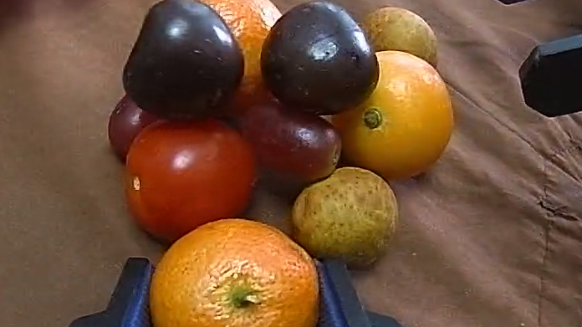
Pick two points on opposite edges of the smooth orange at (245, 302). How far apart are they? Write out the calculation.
Real size ≈ 3.5 cm
Opposite edges: (150, 302), (318, 302)
Apparent size = 318 − 150 = 168 px
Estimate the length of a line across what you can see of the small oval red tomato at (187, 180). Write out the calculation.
Real size ≈ 3.0 cm
Opposite edges: (126, 181), (254, 179)
Apparent size = √((254 − 126)² + (181 − 179)²) = 128 px
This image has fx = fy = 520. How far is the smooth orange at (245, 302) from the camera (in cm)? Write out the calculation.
Depth = focal length × real size ÷ apparent size = 520 × 3.5 ÷ 168 = 10.8 cm
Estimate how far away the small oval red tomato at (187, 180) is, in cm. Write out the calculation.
Depth = focal length × real size ÷ apparent size = 520 × 3.0 ÷ 128 = 12.2 cm
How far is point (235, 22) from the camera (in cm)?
13.2
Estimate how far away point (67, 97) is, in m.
0.157
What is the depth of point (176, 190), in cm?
11.5
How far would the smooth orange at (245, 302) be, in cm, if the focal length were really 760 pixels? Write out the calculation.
Depth = focal length × real size ÷ apparent size = 760 × 3.5 ÷ 168 = 15.8 cm
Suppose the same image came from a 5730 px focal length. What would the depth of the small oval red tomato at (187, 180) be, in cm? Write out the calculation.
Depth = focal length × real size ÷ apparent size = 5730 × 3.0 ÷ 128 = 134.3 cm
